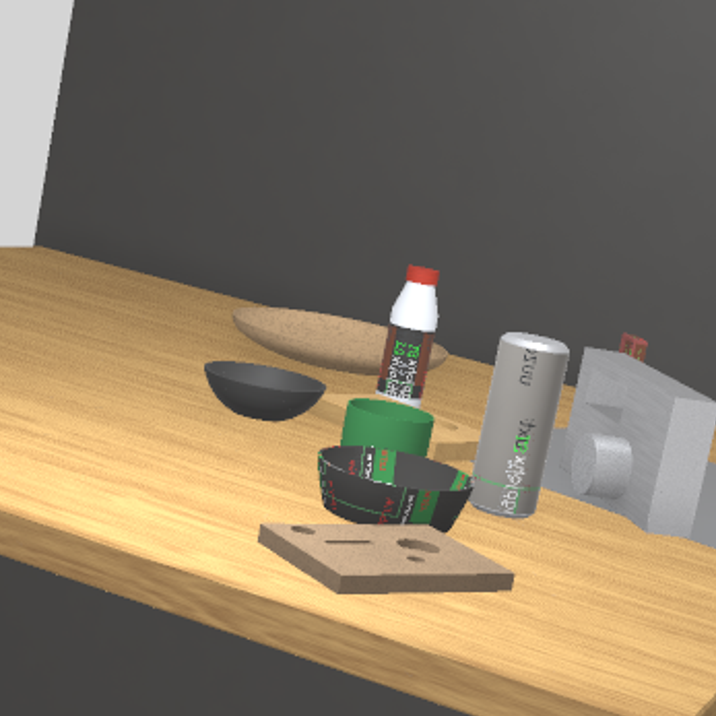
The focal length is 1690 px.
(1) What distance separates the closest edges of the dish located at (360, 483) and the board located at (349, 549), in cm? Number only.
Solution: 1.1
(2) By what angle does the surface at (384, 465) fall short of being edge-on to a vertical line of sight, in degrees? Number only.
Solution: 15
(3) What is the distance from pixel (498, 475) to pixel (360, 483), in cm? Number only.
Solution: 14.7
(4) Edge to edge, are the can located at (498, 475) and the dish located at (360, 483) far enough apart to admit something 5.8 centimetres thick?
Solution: Nope
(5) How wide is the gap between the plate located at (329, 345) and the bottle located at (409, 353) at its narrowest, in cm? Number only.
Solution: 8.4
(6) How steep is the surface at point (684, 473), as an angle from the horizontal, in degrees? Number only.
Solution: 90
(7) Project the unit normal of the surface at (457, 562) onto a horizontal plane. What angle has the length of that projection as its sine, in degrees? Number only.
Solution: 0
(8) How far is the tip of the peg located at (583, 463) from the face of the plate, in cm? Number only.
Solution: 3.1
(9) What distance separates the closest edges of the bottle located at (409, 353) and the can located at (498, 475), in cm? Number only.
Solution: 29.4
